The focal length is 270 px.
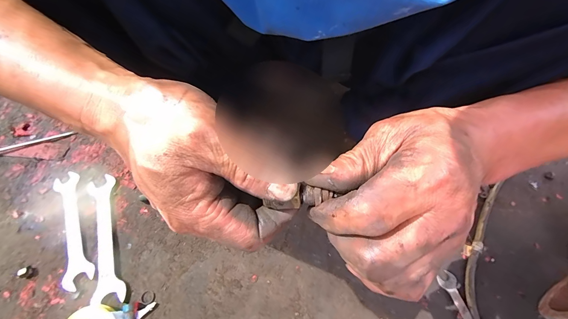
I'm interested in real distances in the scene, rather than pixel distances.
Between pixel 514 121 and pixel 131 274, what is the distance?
491mm

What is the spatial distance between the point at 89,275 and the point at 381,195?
470 mm

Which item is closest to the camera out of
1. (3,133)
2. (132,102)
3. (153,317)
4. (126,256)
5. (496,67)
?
(132,102)

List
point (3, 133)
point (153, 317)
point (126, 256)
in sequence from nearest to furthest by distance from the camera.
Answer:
point (153, 317) < point (126, 256) < point (3, 133)

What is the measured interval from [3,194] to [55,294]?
0.226 meters

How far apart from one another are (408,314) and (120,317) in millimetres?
405

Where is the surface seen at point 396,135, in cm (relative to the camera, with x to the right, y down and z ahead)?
(6.3, -1.4, 15.3)

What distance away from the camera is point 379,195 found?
124mm

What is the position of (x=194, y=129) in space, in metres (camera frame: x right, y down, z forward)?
(-0.043, -0.014, 0.130)

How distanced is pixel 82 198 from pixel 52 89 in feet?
1.317

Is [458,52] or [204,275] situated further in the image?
[204,275]

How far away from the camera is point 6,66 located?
0.487ft

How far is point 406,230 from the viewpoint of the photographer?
13.1 cm

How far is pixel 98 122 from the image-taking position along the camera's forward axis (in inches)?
5.83

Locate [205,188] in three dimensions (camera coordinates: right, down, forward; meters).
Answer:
(-0.040, 0.015, 0.139)

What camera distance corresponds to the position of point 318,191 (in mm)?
150

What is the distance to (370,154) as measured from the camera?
0.153 meters

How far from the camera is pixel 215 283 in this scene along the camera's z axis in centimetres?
41.0

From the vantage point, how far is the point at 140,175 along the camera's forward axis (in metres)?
0.134

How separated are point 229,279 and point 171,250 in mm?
107

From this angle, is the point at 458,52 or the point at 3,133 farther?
the point at 3,133

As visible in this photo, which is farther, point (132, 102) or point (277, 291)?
point (277, 291)

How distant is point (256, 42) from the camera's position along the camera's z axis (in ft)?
0.996
